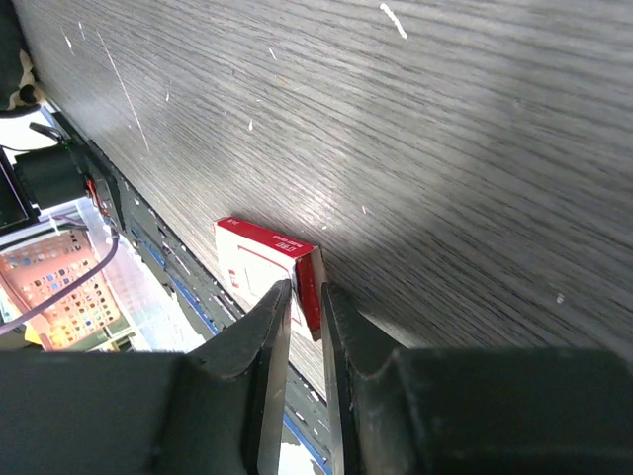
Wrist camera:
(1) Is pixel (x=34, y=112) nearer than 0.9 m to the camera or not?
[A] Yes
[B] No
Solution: A
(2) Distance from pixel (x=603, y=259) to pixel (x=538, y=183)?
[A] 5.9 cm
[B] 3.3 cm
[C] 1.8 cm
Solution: C
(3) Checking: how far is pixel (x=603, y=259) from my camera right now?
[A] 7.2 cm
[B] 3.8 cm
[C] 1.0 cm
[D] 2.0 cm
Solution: A
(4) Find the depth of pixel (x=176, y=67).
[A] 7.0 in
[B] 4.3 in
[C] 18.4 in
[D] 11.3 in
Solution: A
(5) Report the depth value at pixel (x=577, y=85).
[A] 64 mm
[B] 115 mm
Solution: A
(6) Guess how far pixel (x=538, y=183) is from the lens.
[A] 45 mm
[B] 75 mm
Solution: B
